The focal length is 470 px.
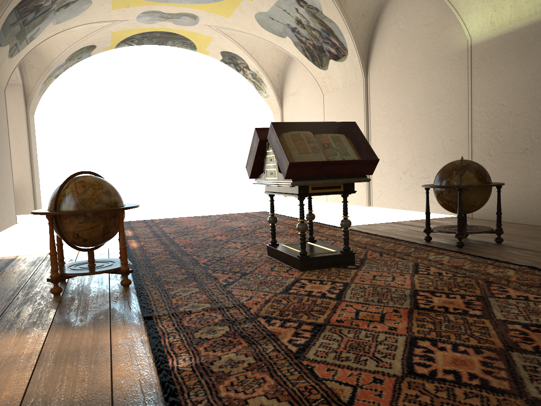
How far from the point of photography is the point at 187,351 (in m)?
3.49

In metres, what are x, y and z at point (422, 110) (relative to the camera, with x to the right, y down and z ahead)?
(4.18, -2.80, 12.84)

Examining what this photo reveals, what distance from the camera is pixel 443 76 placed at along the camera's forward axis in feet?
39.3

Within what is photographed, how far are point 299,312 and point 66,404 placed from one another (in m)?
2.14

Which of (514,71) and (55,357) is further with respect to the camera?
(514,71)

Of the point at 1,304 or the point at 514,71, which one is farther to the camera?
the point at 514,71

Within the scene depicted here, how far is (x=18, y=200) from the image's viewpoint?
1893cm

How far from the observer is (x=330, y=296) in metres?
4.83

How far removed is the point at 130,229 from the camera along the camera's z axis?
38.9 ft

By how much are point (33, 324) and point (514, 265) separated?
18.0 feet

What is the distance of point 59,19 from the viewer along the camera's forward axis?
49.1ft

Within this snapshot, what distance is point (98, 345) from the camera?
3.78 m

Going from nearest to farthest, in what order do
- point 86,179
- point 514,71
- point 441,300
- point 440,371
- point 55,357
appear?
point 440,371 < point 55,357 < point 441,300 < point 86,179 < point 514,71

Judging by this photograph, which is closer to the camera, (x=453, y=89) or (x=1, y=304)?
(x=1, y=304)

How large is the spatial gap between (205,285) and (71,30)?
52.1 feet

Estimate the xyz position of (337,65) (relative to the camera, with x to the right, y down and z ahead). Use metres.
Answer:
(2.36, -5.14, 16.43)

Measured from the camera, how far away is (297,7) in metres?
15.2

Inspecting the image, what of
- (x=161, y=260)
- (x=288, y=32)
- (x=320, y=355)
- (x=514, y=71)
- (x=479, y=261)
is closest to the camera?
(x=320, y=355)

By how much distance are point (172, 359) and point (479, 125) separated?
9798 millimetres

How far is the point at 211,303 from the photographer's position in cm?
478

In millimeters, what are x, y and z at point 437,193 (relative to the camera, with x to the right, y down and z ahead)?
(2761, -308, 7760)

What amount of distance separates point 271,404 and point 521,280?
3.74 m

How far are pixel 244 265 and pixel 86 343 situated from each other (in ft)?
9.94
